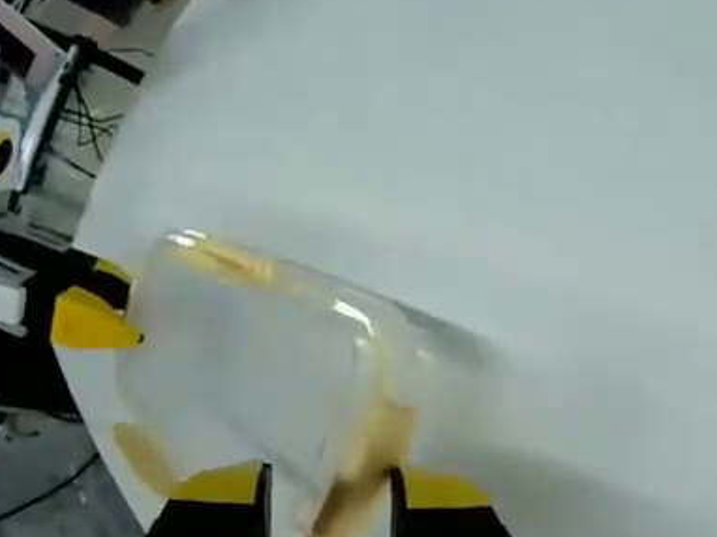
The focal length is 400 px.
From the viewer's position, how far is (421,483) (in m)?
0.096

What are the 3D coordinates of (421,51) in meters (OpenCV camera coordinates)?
(0.043, -0.142, 0.232)

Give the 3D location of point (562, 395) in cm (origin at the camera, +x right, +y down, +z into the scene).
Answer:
(8.4, 5.0, 14.2)

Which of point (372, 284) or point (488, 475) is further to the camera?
point (372, 284)

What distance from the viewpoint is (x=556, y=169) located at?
0.548 ft

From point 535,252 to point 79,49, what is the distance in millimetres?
768

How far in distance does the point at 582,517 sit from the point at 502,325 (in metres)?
0.092

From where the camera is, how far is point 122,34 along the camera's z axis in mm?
4172

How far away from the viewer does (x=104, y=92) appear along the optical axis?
268.9cm

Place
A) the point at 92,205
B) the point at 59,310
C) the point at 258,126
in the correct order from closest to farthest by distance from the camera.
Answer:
the point at 59,310 < the point at 258,126 < the point at 92,205

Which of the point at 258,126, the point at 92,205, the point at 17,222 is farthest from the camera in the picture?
the point at 92,205

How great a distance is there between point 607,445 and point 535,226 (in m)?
0.099

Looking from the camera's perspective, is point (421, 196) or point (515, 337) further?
point (421, 196)

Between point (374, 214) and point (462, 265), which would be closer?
point (462, 265)

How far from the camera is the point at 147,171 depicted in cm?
42.7

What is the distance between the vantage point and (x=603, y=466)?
0.123 meters

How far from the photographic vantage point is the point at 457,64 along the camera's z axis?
0.213 m

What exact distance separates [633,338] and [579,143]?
9.2 centimetres

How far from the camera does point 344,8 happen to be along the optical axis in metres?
0.294

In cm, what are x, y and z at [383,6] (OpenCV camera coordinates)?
(2.4, -20.7, 26.6)

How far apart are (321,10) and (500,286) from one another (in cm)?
30.0

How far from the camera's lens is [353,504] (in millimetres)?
110

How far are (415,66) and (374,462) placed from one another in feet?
0.739
